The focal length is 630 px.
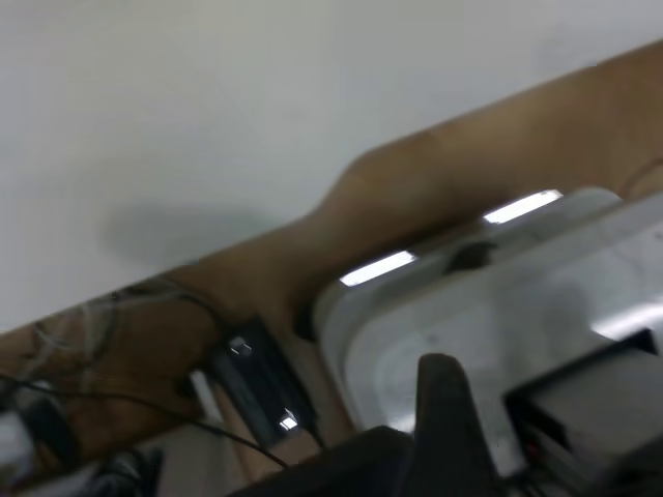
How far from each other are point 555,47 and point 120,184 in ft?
0.97

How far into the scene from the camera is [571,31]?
16.75 inches

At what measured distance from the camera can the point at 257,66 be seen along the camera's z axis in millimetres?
393

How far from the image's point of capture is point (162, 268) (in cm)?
40.1

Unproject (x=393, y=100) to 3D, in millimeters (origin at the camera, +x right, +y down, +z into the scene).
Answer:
(35, -100, 411)

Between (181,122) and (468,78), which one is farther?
(468,78)

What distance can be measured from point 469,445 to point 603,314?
395 mm

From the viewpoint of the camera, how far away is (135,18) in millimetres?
377

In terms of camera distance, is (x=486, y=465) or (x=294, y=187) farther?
(x=294, y=187)

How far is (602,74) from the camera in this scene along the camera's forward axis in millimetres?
908

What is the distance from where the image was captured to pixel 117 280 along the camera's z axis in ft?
1.30

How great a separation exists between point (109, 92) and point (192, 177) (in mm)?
68

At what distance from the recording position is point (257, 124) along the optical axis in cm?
39.8

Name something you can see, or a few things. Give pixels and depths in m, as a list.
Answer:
- grey-white housing (466, 321): 0.436 m

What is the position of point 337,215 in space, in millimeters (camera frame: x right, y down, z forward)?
(-2, -54, 843)

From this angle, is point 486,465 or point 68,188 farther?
point 68,188

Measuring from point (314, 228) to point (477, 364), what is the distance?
43.1cm

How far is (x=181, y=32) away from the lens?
1.255 ft
